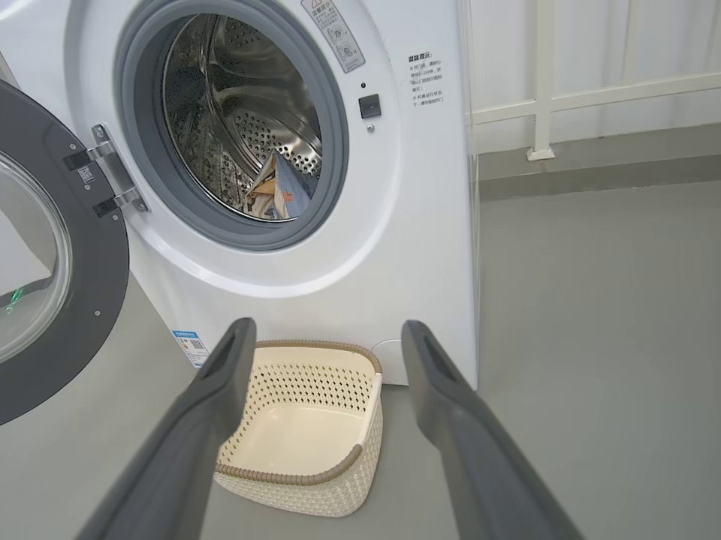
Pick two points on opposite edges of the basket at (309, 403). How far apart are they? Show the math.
True span ≈ 21.3 cm
Endpoints: (287, 509), (322, 341)
Apparent span = √((322 − 287)² + (509 − 341)²) = 172 px
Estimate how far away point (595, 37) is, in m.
0.77
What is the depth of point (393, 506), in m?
0.43
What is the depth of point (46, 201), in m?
0.44
